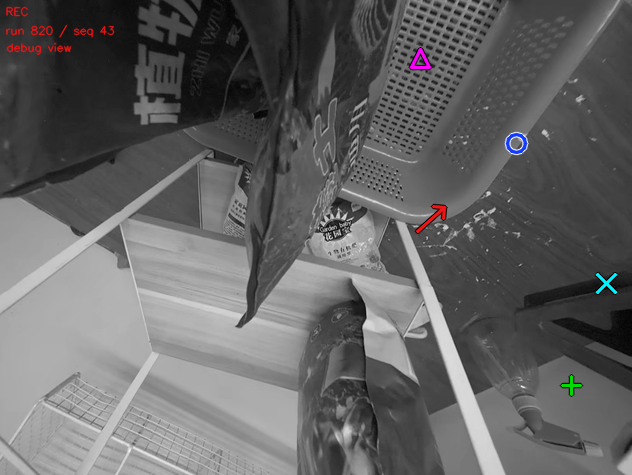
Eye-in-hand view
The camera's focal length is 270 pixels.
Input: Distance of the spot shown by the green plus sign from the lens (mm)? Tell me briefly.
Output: 538mm, roughly.
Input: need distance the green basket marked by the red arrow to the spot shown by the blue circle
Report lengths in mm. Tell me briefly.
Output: Estimated: 81mm.
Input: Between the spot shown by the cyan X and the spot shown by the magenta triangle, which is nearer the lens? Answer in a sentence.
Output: The spot shown by the cyan X sits closer.
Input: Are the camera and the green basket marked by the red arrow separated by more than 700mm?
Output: no
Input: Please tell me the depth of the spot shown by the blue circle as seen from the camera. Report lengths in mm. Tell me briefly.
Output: Depth: 271mm.
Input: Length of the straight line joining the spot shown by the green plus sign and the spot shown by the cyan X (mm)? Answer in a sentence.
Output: They're about 527mm apart.
